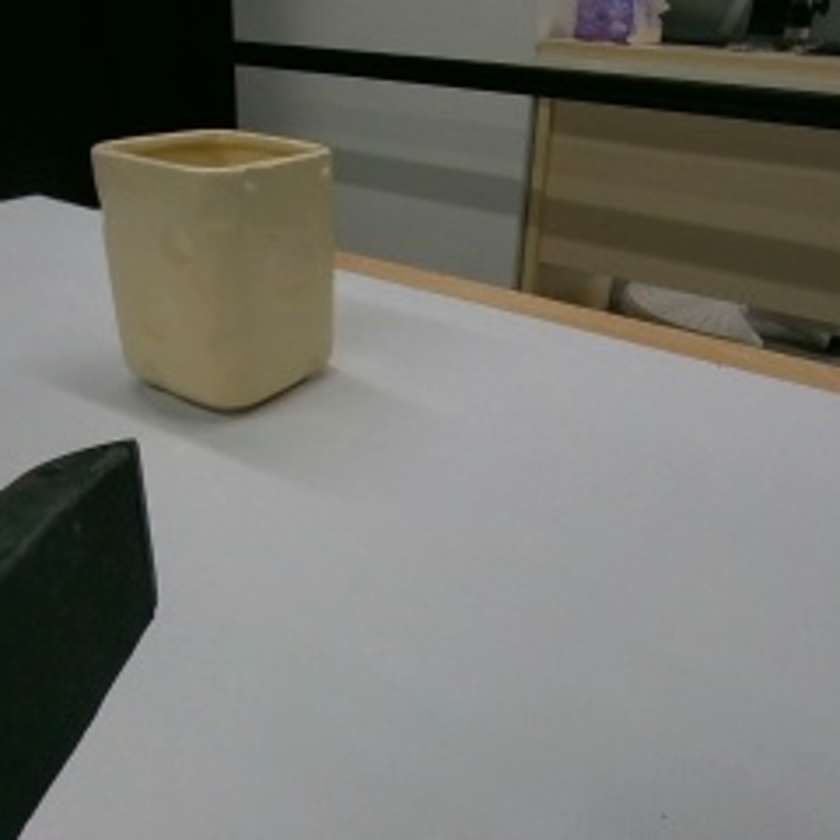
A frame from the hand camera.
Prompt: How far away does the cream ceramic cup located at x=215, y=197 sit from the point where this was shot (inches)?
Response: Depth: 11.5in.

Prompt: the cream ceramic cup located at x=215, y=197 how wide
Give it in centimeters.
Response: Roughly 9.6cm.

